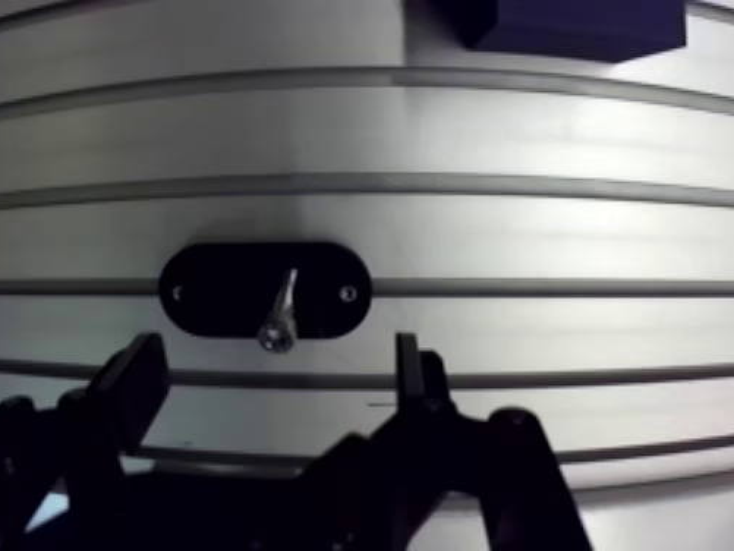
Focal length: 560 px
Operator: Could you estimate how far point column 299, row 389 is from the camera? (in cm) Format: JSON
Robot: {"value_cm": 28.6}
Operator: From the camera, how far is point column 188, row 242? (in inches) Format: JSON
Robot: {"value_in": 10.5}
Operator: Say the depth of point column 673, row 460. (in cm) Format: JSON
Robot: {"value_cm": 29.3}
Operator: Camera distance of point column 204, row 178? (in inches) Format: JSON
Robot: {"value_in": 10.3}
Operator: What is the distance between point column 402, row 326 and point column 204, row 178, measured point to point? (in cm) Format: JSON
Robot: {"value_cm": 12.1}
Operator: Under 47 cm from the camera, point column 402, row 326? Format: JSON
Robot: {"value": true}
